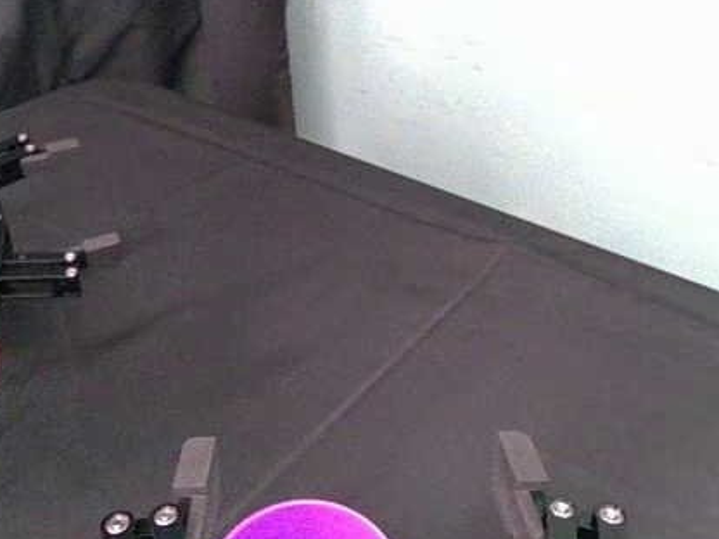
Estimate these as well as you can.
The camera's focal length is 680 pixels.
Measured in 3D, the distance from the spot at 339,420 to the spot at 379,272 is 14 cm.
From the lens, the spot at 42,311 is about 47 cm away.
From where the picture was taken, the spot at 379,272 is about 49 cm away.
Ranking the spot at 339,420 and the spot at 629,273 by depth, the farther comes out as the spot at 629,273.
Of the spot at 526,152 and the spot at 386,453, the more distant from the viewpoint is the spot at 526,152.
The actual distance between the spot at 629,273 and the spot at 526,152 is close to 38 cm.
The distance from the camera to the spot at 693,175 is 70 cm.
